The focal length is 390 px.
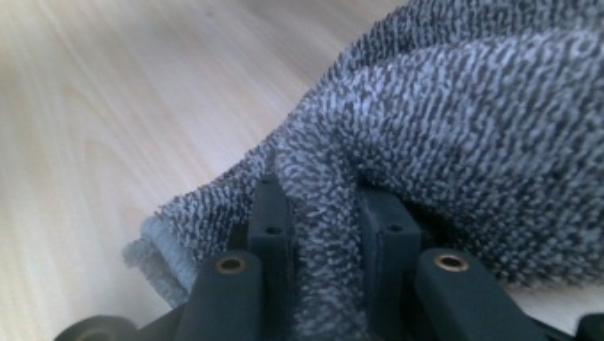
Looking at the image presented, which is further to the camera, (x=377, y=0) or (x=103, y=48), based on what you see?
(x=103, y=48)

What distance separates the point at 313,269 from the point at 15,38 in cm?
24.3

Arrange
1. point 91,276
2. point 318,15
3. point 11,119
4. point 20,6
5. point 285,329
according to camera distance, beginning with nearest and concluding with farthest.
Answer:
point 285,329 < point 91,276 < point 318,15 < point 11,119 < point 20,6

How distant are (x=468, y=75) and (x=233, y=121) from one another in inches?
3.70

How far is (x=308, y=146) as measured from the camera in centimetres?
9.6

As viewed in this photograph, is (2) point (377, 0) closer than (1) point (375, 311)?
No

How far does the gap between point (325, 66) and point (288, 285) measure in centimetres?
10.1

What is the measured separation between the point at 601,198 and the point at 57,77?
227 millimetres

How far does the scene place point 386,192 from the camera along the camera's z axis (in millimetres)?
90

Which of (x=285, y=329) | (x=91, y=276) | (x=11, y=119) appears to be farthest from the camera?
(x=11, y=119)

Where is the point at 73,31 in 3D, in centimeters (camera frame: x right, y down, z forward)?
(-12.6, -7.7, 20.8)

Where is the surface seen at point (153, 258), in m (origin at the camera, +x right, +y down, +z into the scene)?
(-0.042, 0.025, 0.107)

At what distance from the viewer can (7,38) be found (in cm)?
22.4

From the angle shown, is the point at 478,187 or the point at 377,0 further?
the point at 377,0

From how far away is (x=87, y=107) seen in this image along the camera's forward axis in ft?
0.592

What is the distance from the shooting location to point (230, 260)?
2.76 inches

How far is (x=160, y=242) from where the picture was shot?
104 millimetres

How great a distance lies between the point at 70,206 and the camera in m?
0.159

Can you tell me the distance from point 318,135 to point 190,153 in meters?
0.075

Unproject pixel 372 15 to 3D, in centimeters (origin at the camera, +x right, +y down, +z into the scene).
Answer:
(2.8, -6.2, 15.7)

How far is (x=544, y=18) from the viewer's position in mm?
90

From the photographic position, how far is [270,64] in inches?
6.33

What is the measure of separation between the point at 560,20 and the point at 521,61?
0.74 inches
